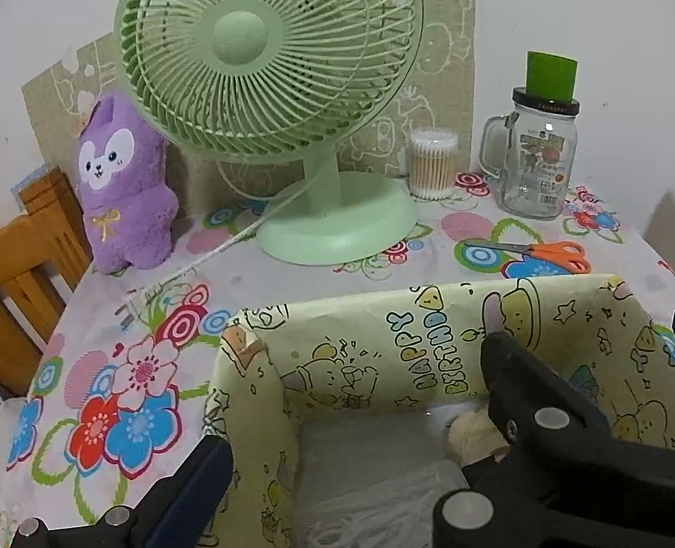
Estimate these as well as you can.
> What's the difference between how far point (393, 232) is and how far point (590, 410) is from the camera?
30.2 cm
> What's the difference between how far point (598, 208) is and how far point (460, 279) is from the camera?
7.9 cm
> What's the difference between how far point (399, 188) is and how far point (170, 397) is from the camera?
15.9 cm
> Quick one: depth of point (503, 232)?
35.6 cm
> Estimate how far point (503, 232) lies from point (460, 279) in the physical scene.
9.6 cm
